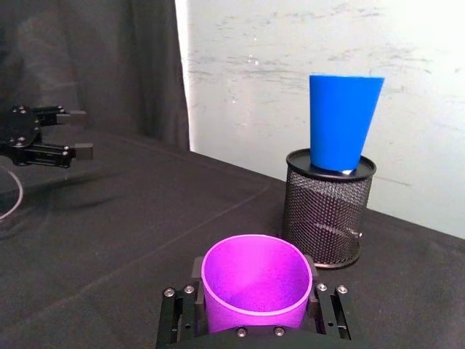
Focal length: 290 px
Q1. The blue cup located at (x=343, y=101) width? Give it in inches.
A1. 2.0 in

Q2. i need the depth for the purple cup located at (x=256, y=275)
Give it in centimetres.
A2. 16.7 cm

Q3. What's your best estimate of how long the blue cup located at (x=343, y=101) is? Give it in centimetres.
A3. 8.3 cm

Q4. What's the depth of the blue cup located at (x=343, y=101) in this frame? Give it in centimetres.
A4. 23.4 cm

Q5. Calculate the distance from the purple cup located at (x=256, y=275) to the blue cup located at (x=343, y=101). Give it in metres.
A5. 0.157 m

